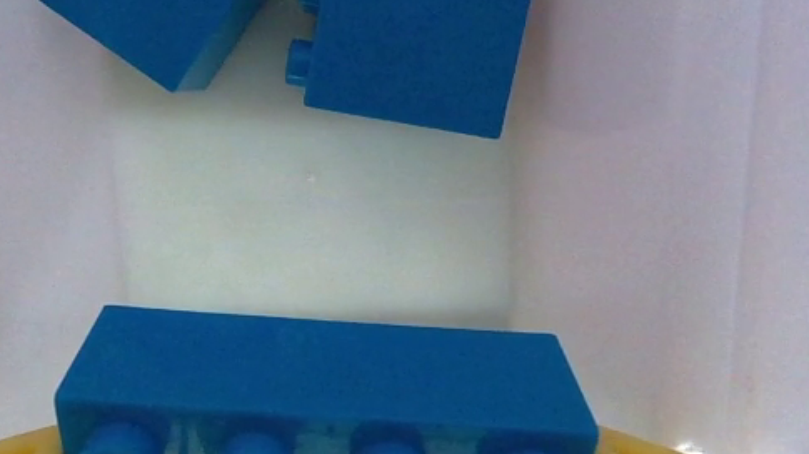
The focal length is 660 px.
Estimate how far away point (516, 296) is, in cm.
15.8
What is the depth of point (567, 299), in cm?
12.2
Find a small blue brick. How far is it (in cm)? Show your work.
Pixel: (417, 42)
Edge pixels: (317, 21), (518, 54)
Span in the image = sqrt((518 - 317)**2 + (54 - 21)**2) = 204 px
Physical span ~ 3.8 cm
Depth = focal length * physical span / span in the image = 660 * 3.8 / 204 = 12.3 cm
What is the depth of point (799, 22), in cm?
7.7
